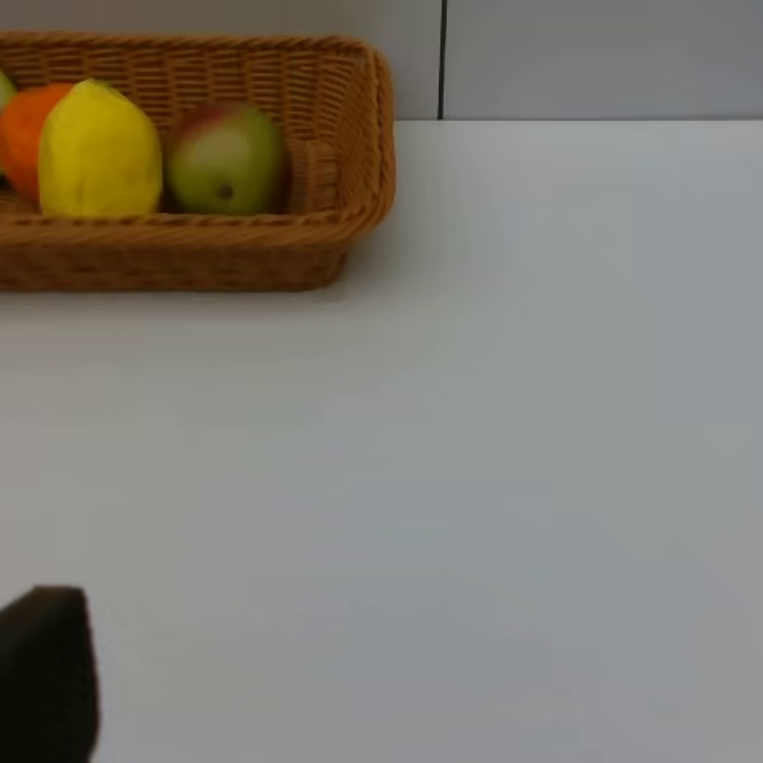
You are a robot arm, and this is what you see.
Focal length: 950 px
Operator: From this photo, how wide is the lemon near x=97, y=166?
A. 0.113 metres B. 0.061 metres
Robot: B
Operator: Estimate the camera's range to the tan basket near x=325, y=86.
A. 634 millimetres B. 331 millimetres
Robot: A
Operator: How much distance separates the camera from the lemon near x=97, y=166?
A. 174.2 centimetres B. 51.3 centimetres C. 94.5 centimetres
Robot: B
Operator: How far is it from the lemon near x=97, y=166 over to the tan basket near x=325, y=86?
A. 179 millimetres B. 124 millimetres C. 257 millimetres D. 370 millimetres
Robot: A
